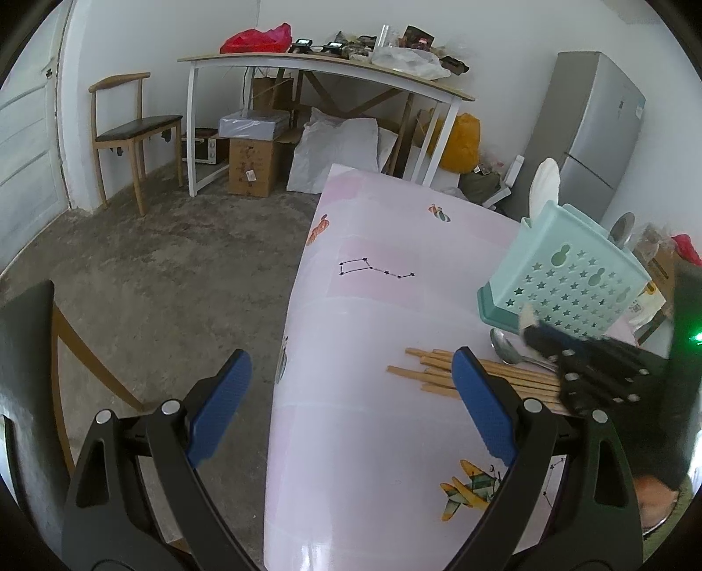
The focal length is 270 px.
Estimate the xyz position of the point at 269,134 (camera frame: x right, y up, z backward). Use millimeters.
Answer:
(-376, 654, -1053)

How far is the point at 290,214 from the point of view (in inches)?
47.10

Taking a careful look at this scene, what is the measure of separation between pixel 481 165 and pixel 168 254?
6.415 ft

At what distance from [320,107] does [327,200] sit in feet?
5.538

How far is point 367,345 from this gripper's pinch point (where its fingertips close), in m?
0.077

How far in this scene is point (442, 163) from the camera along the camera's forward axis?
1.536 metres

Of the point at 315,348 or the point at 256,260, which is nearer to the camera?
the point at 315,348

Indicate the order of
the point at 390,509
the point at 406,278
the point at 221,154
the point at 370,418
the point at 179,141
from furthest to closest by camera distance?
1. the point at 221,154
2. the point at 179,141
3. the point at 406,278
4. the point at 370,418
5. the point at 390,509

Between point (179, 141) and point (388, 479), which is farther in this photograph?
point (179, 141)

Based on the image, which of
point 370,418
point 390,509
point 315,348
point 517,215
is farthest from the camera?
point 517,215

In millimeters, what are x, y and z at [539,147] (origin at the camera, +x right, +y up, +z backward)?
(1409, 995, -1490)

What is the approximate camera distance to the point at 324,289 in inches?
10.03

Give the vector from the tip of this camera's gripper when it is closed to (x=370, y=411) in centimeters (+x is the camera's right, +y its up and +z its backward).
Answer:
(1.2, -5.4, -3.4)

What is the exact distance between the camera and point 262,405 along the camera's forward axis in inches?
22.56

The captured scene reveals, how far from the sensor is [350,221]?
0.338m

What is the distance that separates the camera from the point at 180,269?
2.654 feet

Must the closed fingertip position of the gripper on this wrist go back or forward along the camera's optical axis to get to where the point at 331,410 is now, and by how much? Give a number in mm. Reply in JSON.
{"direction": "forward", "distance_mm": 33}

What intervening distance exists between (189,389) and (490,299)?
67.1cm

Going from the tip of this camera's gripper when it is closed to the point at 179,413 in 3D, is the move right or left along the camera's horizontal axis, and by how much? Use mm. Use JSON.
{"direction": "left", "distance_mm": 52}

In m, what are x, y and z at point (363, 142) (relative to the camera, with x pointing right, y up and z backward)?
(0.058, 0.740, -1.333)

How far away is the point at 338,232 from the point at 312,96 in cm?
188.3

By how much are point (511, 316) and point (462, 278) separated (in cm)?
8.0

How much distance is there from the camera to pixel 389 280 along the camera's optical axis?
0.883 feet

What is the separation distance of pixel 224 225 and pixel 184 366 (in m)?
0.662

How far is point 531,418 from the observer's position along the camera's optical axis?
0.060 m

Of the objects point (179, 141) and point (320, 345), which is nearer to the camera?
point (320, 345)

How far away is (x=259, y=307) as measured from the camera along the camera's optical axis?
78.6 centimetres
